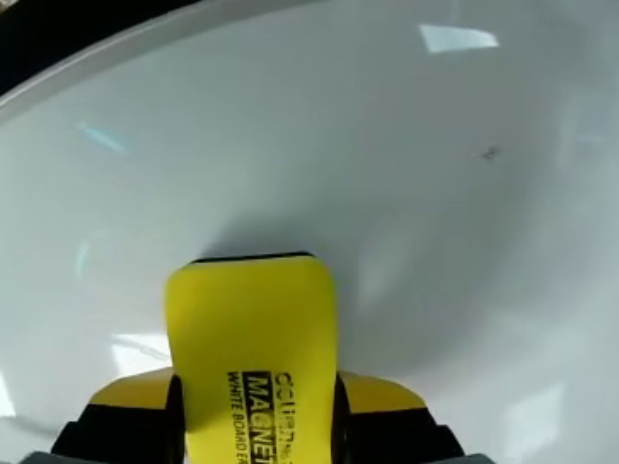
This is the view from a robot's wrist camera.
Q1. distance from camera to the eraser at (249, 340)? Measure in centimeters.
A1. 9.2 centimeters

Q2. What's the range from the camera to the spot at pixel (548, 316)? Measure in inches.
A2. 5.1 inches

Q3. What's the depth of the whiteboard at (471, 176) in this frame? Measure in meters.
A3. 0.127 meters

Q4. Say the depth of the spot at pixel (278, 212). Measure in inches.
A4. 4.9 inches

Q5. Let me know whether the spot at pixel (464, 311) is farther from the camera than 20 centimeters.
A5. no

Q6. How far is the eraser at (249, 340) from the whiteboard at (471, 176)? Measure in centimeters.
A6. 9.8 centimeters

